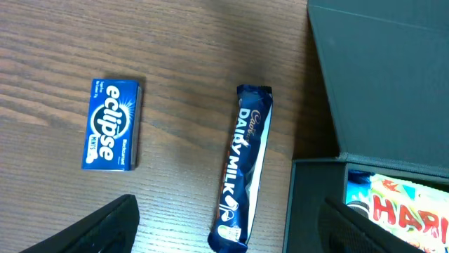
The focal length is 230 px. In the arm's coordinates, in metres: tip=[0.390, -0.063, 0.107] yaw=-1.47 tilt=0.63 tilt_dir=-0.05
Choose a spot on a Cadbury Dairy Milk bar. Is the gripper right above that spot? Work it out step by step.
Cadbury Dairy Milk bar: pixel (245, 176)
Going straight down, the gripper lands at: (210, 183)
Gap right in the picture ≈ 0.027 m
Gap up in the picture ≈ 0.008 m
Picture right, in the arm's axes = (cos(yaw), sin(yaw)) = (cos(-1.47), sin(-1.47)) = (0.101, -0.995)
Picture up, in the arm's axes = (-sin(yaw), cos(yaw)) = (0.995, 0.101)
Move = gap right · picture right + gap up · picture up = 0.027 · (0.101, -0.995) + 0.008 · (0.995, 0.101) = (0.011, -0.026) m
Target = tip + move = (0.390, -0.063) + (0.011, -0.026) = (0.401, -0.089) m
Distance to move = √(0.011² + (-0.026)²) = 0.028 m
Lined up (within 0.02 m)? 0.028 ≥ 0.02, so no
